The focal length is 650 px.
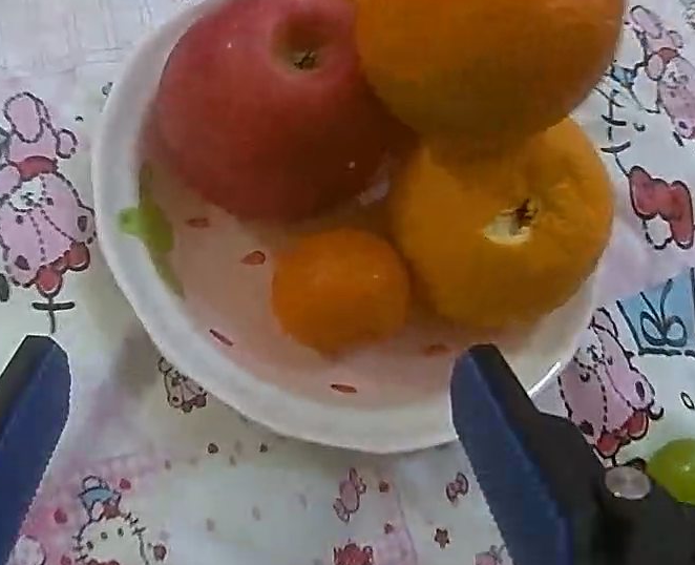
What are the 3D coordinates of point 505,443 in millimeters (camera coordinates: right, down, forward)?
(25, 26, 99)

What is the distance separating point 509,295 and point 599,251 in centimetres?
3.7

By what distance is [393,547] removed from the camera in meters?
0.22

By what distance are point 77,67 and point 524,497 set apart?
0.755 feet

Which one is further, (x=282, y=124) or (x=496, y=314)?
(x=496, y=314)

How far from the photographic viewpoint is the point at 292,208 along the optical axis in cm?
21.2

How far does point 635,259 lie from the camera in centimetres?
28.0

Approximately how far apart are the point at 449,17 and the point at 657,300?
0.644 ft

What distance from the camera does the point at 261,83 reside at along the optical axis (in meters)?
0.18

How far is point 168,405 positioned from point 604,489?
15.9 centimetres

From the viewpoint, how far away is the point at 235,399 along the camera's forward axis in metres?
0.19

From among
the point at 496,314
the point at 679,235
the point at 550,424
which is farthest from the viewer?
the point at 679,235

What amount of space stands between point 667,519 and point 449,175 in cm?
14.2

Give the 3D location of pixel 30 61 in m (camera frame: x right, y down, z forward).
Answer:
(-0.128, -0.088, 0.228)

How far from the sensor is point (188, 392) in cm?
21.4

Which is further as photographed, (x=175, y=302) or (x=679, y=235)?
(x=679, y=235)

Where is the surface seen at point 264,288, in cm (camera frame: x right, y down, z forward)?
(-3.0, 0.2, 23.5)

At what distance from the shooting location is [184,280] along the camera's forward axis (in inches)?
8.55

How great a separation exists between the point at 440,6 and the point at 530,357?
0.14 meters

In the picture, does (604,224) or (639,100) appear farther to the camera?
(639,100)

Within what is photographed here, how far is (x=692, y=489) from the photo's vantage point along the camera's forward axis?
229mm

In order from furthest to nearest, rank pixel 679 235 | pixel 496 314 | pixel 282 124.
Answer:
pixel 679 235, pixel 496 314, pixel 282 124

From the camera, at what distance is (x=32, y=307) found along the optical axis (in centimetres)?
20.3
